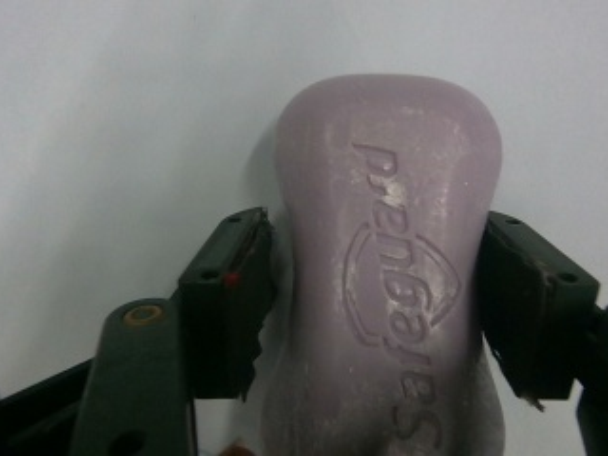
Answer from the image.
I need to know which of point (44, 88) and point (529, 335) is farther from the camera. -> My answer is point (44, 88).
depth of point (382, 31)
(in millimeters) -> Roughly 117 millimeters.
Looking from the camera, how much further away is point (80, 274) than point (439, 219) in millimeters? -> By about 38 millimeters.
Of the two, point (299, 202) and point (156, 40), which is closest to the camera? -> Looks like point (299, 202).
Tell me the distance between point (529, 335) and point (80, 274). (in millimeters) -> About 110 millimeters, straight-line.
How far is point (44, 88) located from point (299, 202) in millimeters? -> The distance is about 90 millimeters.
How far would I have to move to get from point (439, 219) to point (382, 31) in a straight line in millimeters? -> Roughly 68 millimeters.
